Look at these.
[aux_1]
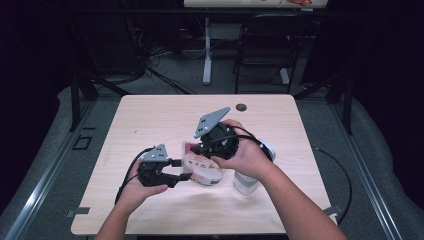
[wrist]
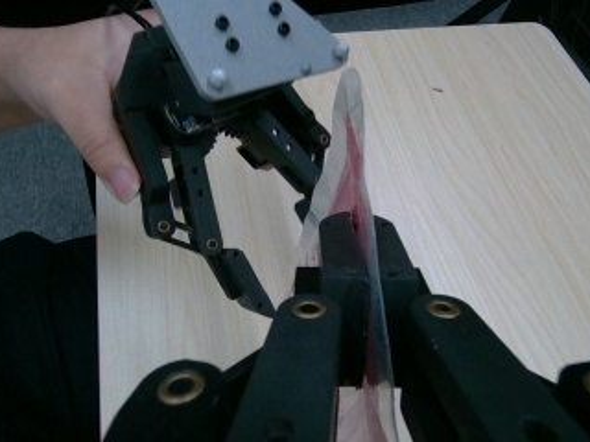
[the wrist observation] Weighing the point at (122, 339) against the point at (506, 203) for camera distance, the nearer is the point at (122, 339).
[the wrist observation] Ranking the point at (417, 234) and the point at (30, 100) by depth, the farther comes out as the point at (417, 234).
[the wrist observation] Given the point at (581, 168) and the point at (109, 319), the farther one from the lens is the point at (581, 168).
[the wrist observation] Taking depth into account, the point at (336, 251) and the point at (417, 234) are 0.308 m apart.
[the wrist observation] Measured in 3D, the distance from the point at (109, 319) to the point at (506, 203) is 0.383 m.
